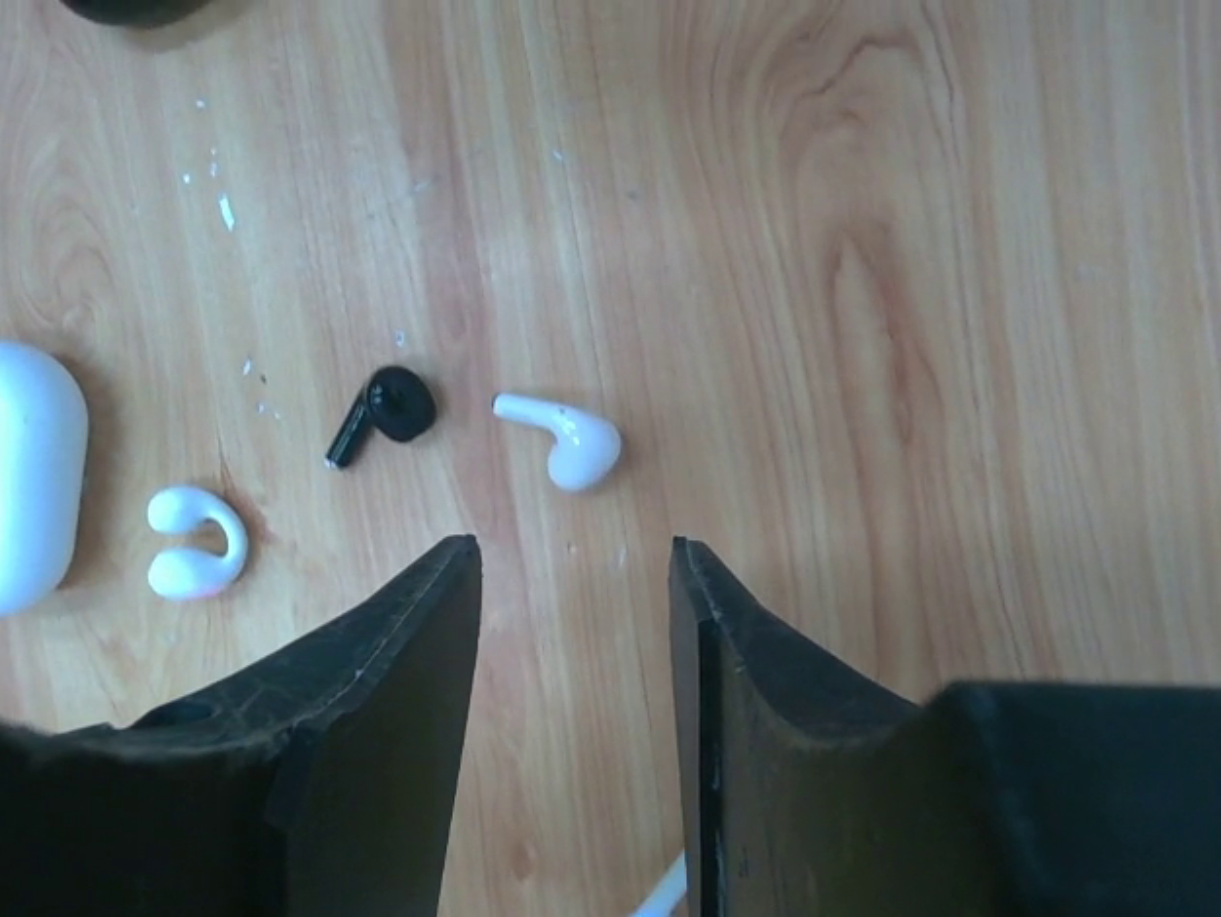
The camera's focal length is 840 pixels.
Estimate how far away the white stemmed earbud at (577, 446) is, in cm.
19.2
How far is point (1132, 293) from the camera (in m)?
0.180
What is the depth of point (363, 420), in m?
0.200
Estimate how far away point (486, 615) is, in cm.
20.5
